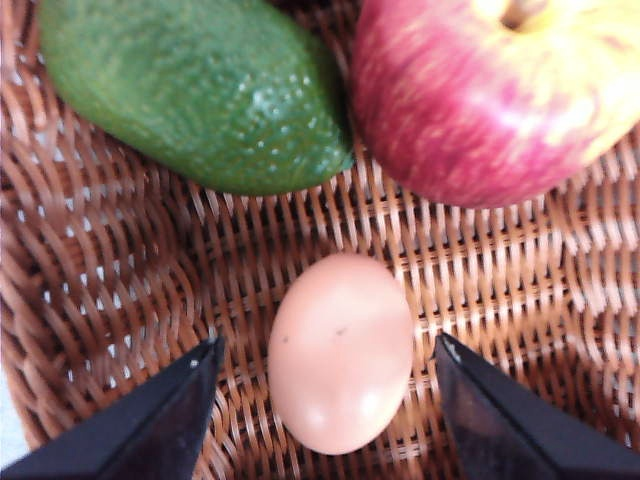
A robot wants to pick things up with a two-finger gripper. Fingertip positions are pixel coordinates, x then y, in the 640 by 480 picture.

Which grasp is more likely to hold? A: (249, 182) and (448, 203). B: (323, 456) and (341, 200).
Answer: B

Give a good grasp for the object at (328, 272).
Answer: [[240, 325], [433, 339]]

